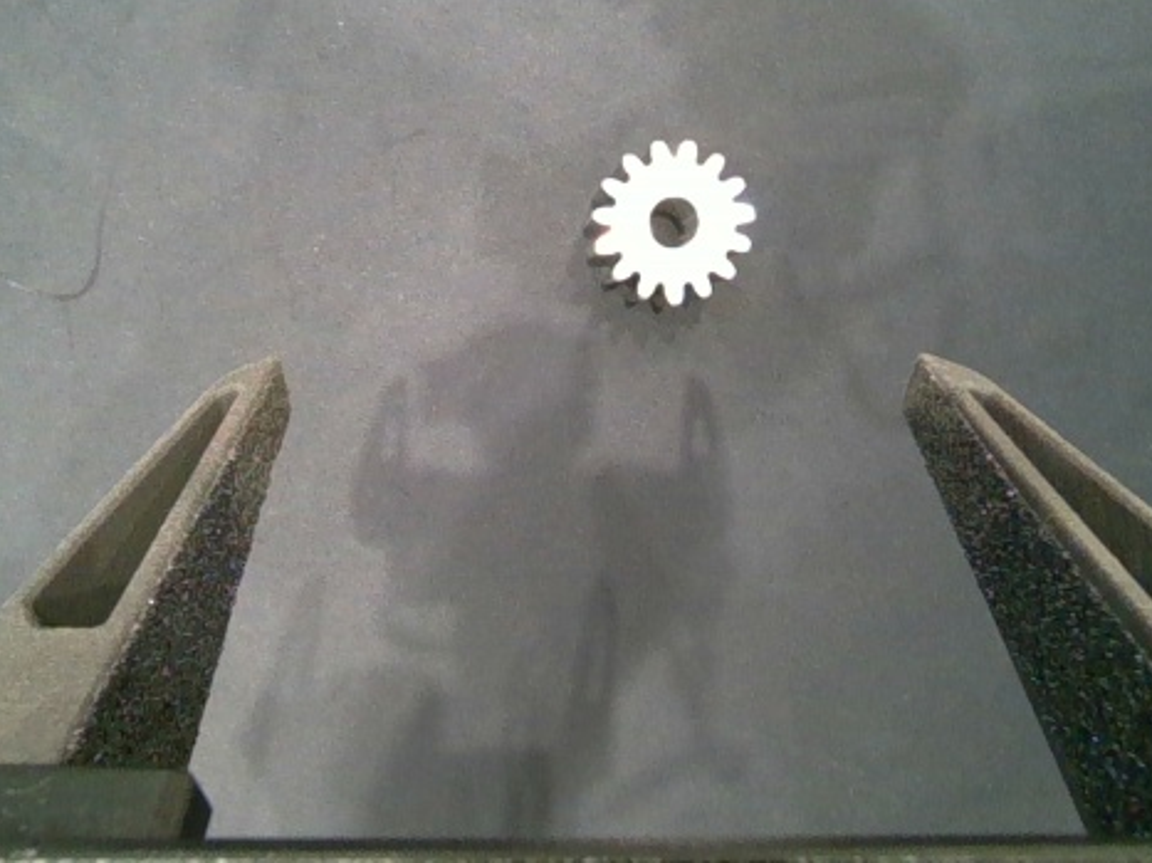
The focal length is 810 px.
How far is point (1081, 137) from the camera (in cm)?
27.7
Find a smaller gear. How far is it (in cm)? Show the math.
Pixel: (673, 218)
Edge pixels: (602, 183), (730, 253)
Span in the image = √((730 − 602)² + (253 − 183)²) = 146 px
Physical span ≈ 4.5 cm
Depth = focal length × physical span / span in the image = 810 × 4.5 / 146 = 25.0 cm
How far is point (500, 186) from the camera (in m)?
0.275
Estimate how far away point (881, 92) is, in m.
0.274
